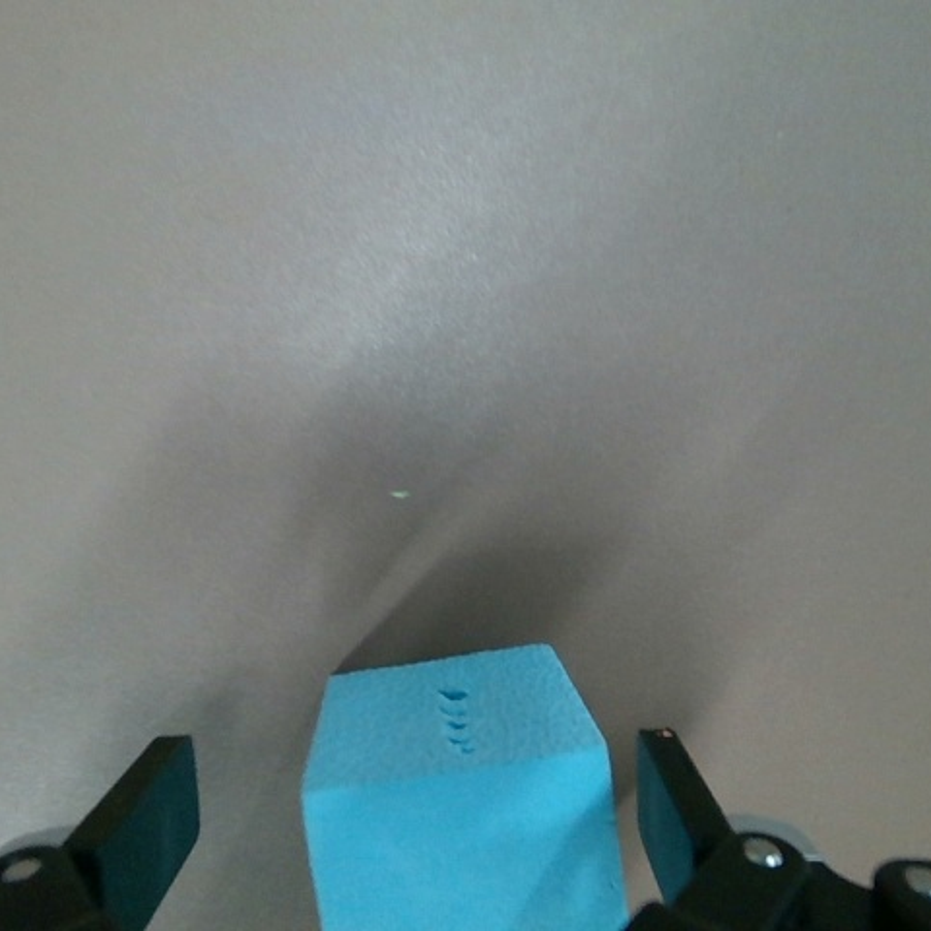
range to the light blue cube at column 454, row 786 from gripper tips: 2.4 centimetres
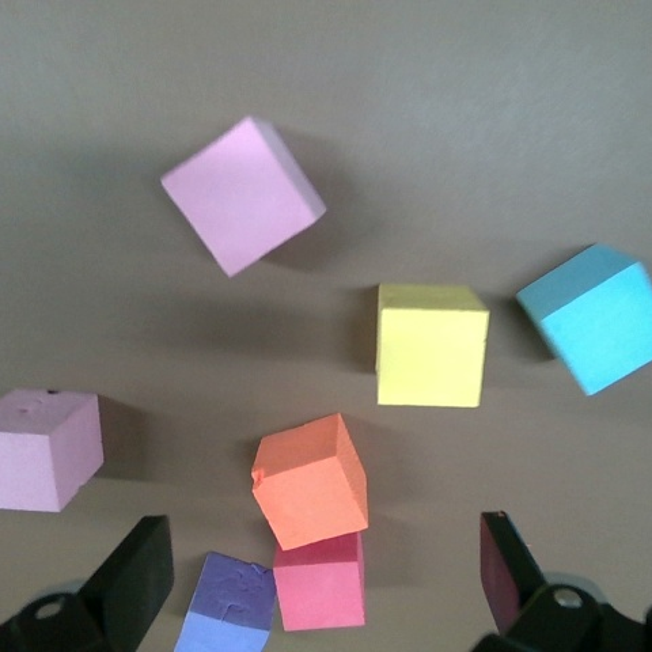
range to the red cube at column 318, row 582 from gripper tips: 23.1 centimetres
